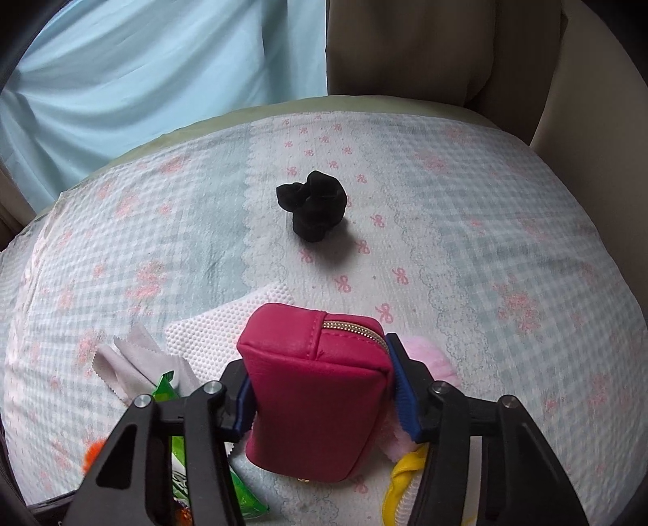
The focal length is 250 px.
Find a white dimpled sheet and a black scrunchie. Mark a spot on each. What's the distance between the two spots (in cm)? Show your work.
White dimpled sheet: at (214, 336), depth ≈ 17.1 cm
Black scrunchie: at (314, 211), depth ≈ 18.7 cm
Difference across the image ≈ 12.1 cm
Depth difference = 18.7 − 17.1 = 1.6 cm
Distance = √(difference across the image² + depth difference²) = √(12.1² + 1.6²) = 12.2 cm
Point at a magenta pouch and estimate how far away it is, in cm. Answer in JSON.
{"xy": [316, 389], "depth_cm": 8.5}
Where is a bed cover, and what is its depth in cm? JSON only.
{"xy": [506, 226], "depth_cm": 22.0}
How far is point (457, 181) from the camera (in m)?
0.255
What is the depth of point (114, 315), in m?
0.182
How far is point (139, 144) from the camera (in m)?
0.527
